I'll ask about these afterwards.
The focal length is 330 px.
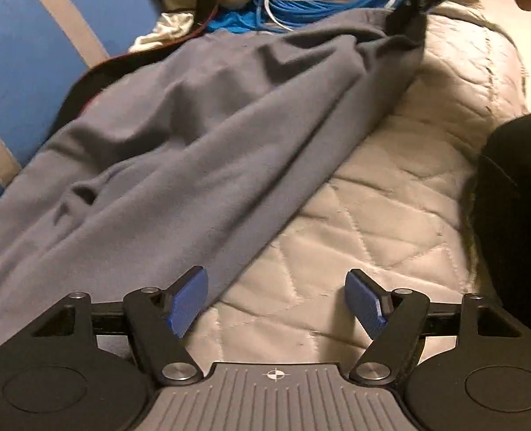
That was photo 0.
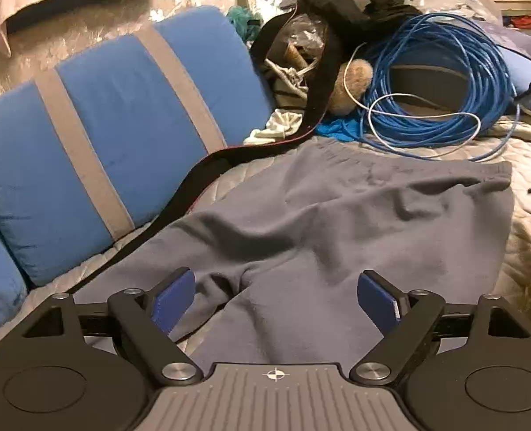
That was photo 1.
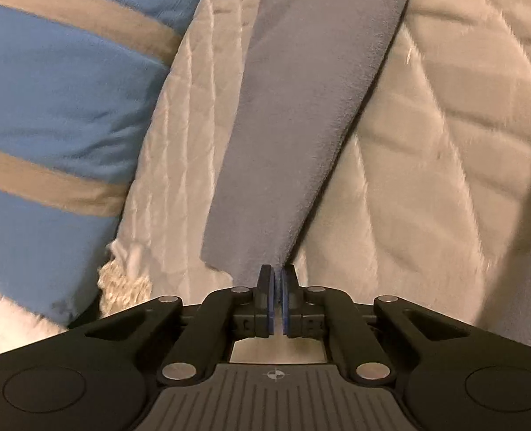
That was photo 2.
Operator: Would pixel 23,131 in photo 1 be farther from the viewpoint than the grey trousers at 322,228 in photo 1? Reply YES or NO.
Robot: YES.
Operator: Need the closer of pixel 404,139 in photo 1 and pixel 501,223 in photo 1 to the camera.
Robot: Pixel 501,223 in photo 1.
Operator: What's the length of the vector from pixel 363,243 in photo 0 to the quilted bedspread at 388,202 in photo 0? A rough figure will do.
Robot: 33 mm.
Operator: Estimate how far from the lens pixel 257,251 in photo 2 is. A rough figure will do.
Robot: 198 mm.
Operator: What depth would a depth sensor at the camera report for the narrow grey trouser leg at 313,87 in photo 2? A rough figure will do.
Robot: 171 mm.
